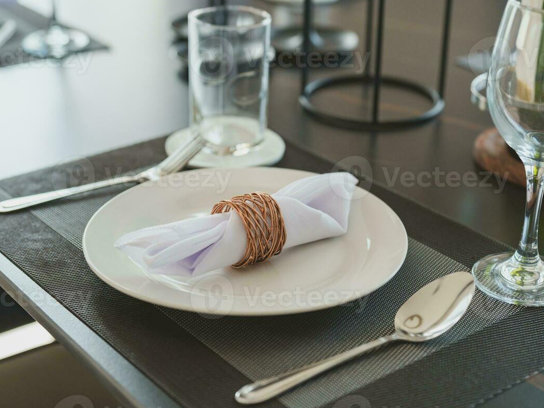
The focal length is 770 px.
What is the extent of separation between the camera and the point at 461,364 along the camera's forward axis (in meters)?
0.53

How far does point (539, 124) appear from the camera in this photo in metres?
0.56

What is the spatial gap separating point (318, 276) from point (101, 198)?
264 mm

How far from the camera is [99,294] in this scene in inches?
23.1

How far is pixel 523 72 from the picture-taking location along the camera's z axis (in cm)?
55

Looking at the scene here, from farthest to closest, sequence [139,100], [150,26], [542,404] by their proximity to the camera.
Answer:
1. [150,26]
2. [139,100]
3. [542,404]

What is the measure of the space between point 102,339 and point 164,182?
20 centimetres

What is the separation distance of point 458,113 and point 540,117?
1.44ft

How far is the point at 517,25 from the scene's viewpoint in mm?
538

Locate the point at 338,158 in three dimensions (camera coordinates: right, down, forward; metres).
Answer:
(0.07, -0.05, 0.86)

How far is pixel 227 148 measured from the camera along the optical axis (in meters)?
0.83

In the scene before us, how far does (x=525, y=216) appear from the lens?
2.02 ft

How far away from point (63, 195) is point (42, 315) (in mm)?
198

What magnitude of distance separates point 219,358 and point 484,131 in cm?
53

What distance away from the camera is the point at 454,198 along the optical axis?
782 mm

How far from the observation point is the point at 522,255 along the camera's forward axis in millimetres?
628

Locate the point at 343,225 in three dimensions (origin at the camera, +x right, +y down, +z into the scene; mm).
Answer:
(58, 18, 627)

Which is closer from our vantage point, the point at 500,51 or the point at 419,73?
the point at 500,51

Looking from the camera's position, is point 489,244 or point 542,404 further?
point 489,244

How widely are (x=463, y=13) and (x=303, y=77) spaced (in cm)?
45

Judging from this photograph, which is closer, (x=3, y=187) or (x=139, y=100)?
(x=3, y=187)

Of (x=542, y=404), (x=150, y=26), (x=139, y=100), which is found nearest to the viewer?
(x=542, y=404)

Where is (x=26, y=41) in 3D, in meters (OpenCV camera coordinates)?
(-0.37, -0.25, 1.17)
